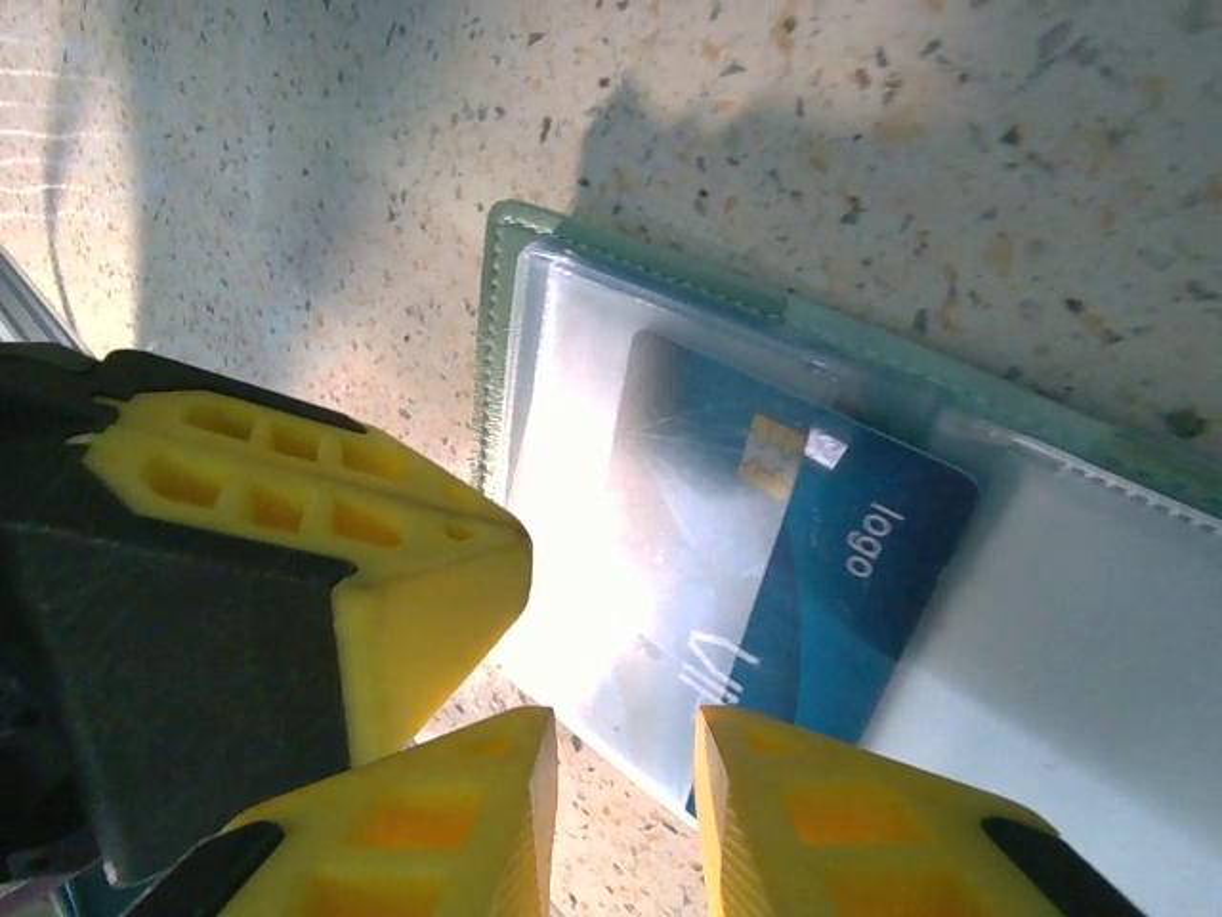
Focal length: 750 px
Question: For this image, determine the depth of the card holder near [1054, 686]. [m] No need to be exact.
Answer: The depth is 0.09 m.

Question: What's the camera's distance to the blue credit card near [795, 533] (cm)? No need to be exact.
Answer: 11 cm from the camera.

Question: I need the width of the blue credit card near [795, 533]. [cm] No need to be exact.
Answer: Probably around 5 cm.

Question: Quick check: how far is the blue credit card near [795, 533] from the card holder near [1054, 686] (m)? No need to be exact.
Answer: I get 0.04 m.

